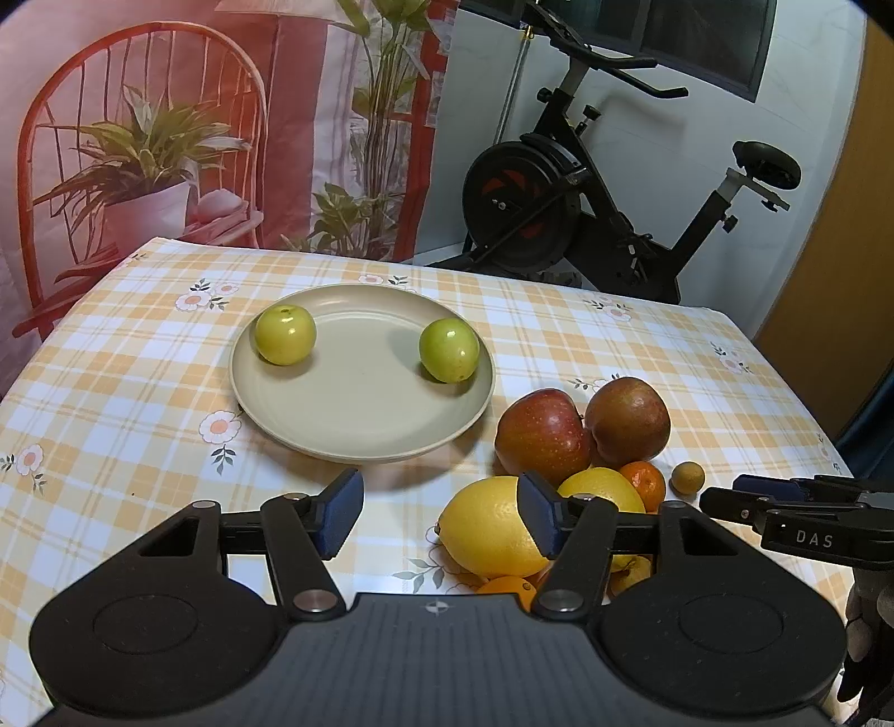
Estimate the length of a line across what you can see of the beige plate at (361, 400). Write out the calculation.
Physical size ≈ 19.3 cm
Edges: (230, 373), (493, 373)
Size in pixels = 493 - 230 = 263 px
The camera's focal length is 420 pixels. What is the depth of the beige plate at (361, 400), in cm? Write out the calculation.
Distance = focal length × physical size / size in pixels = 420 × 19.3 / 263 = 30.8 cm
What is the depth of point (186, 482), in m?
0.224
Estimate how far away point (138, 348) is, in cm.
30.1
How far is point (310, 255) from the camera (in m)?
0.477
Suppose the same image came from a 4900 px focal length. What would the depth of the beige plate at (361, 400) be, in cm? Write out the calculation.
Distance = focal length × physical size / size in pixels = 4900 × 19.3 / 263 = 359.6 cm
